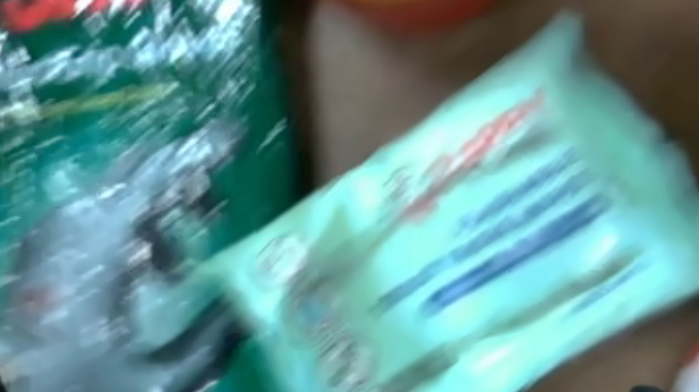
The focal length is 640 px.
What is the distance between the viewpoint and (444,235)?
162 mm

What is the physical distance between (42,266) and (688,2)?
0.682 ft

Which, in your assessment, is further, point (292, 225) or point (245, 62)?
point (245, 62)

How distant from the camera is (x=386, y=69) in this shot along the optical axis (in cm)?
19.5

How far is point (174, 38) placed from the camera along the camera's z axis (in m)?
0.192

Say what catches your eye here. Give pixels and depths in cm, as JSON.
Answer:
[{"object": "pale wipes pack", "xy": [477, 266], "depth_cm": 16.1}]

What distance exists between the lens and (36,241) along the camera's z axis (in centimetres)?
20.2

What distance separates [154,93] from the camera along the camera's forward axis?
0.637ft

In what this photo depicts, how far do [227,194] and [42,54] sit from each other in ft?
0.263

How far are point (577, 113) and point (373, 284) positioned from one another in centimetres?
6.5

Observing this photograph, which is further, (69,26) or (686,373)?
(69,26)

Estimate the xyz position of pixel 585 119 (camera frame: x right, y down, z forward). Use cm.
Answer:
(5.7, -1.9, 15.7)

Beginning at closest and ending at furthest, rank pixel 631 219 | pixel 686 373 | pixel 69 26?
pixel 631 219, pixel 686 373, pixel 69 26

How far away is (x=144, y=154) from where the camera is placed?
0.195m

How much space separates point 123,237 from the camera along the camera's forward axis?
19.6 centimetres

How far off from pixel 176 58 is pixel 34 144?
0.190ft

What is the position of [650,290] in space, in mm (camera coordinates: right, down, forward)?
(71, 22, 154)

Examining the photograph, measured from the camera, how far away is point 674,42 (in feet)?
0.588
